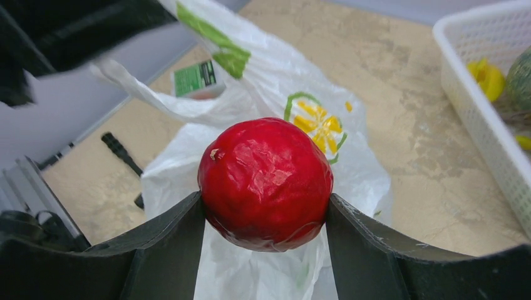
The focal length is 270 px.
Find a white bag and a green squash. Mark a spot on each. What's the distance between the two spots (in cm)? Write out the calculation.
White bag: at (279, 87), depth ≈ 18.6 cm
Green squash: at (516, 71), depth ≈ 34.8 cm
Offset in the image plane ≈ 31.9 cm
Depth offset = 34.8 − 18.6 = 16.2 cm
Total distance = √(offset in the image plane² + depth offset²) = √(31.9² + 16.2²) = 35.8 cm
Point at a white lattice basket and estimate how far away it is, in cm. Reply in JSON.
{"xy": [485, 31], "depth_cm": 39.7}
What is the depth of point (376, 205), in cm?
23.4
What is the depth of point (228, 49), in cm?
16.4
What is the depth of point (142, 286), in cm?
6.8
